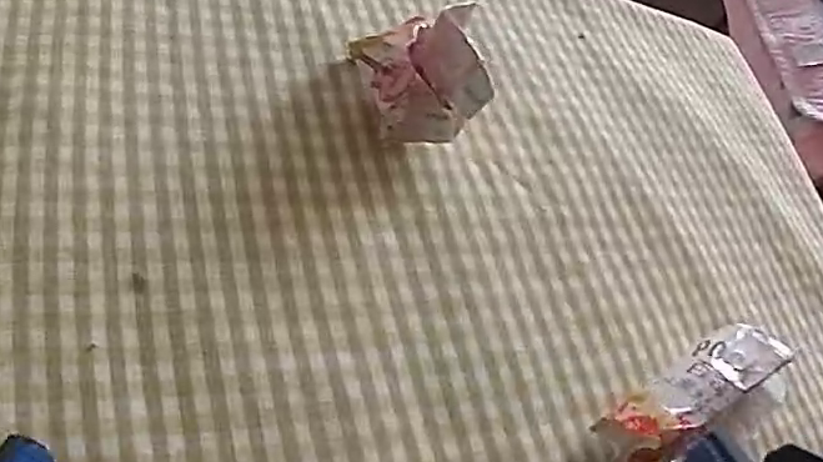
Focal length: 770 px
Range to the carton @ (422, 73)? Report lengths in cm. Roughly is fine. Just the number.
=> 31
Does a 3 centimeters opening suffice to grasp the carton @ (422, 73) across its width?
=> No
